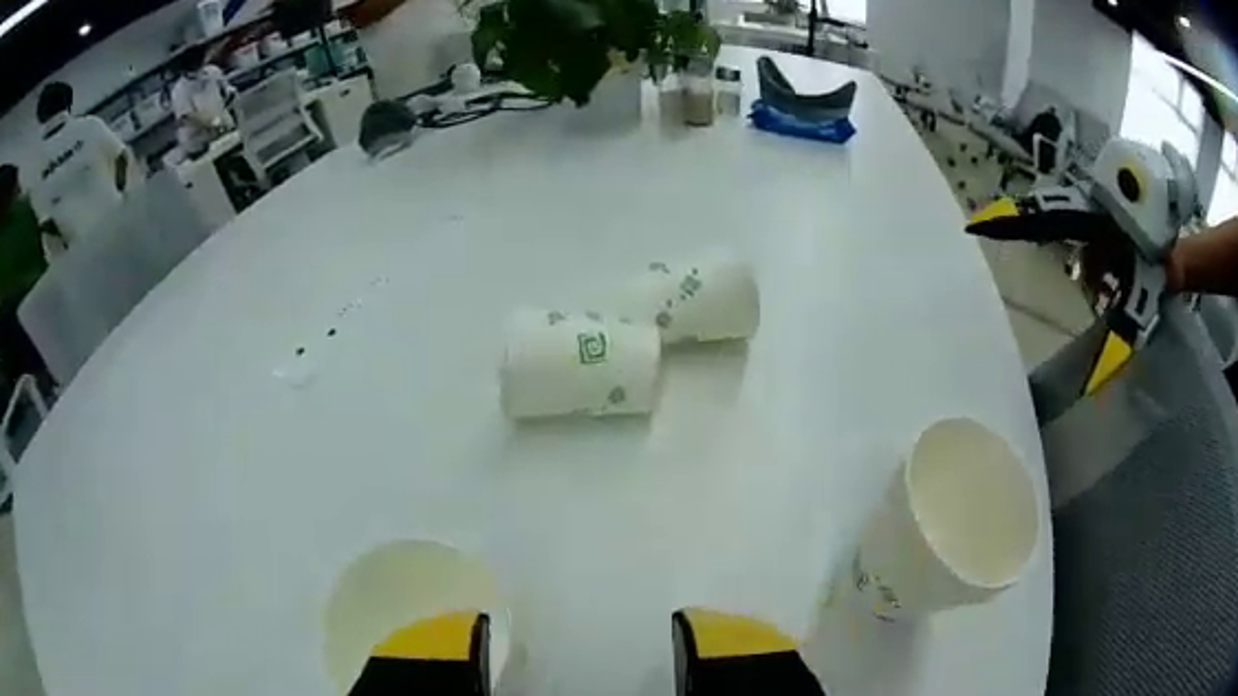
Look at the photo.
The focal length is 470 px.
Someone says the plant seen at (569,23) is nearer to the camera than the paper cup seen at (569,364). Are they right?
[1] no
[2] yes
[1]
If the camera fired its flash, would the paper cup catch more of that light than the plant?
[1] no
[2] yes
[2]
